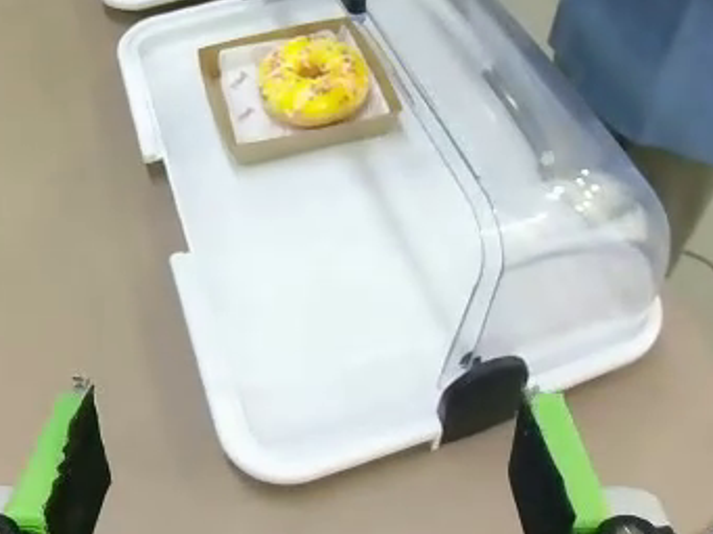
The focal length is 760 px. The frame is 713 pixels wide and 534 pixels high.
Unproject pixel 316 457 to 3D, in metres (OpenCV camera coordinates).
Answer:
(-0.023, 0.117, 0.457)

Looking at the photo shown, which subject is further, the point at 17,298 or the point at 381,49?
the point at 17,298

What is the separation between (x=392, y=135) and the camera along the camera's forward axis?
0.615 meters

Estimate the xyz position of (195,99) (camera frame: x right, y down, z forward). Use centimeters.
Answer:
(-13.9, -14.5, 64.0)

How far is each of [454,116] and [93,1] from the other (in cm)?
51.9

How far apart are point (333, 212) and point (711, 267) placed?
1.371 m

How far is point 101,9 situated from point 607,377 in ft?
1.971

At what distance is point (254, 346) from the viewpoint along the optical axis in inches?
20.07

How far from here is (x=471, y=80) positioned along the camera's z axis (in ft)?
1.323

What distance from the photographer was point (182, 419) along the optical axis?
1.600 feet

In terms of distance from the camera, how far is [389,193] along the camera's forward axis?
22.86 inches

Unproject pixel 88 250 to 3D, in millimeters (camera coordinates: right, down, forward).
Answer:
(-205, -11, 559)

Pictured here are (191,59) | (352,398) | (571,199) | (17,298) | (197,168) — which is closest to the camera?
(571,199)

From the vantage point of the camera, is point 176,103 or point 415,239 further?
point 176,103

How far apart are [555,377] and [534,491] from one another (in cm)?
36.4

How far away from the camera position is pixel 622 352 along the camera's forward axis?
48.6 centimetres

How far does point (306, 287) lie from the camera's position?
535mm

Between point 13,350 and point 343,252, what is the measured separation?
252 millimetres

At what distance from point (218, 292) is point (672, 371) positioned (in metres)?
0.327

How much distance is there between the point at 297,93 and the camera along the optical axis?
0.607 metres

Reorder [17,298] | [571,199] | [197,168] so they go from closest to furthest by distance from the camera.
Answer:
[571,199] → [17,298] → [197,168]

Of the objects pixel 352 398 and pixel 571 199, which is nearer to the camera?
pixel 571 199

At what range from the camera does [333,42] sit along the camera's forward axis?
0.639 m
